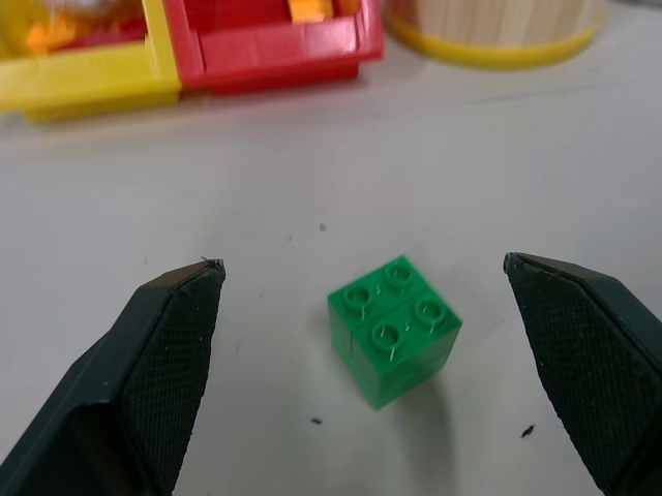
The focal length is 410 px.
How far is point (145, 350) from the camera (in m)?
0.063
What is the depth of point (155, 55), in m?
0.236
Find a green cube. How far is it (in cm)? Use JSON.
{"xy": [394, 330], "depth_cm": 12.0}
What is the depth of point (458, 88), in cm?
27.0
